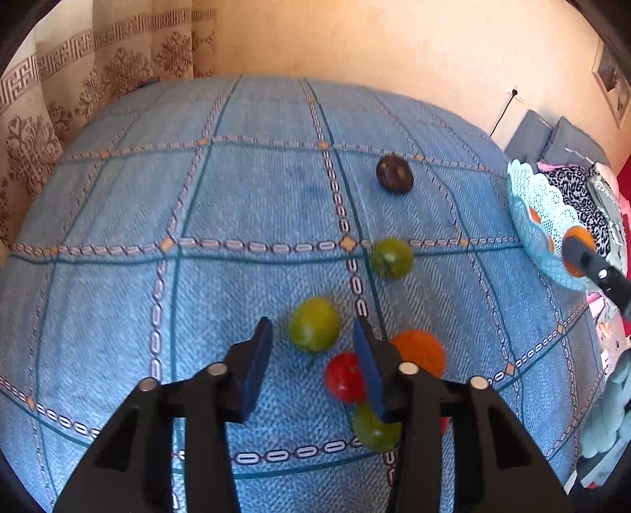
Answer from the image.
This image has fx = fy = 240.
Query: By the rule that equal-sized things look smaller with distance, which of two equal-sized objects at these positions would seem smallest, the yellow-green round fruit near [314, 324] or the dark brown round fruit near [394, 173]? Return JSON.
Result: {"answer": "the dark brown round fruit"}
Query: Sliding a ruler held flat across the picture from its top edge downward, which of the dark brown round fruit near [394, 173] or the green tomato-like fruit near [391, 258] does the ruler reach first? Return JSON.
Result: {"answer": "the dark brown round fruit"}
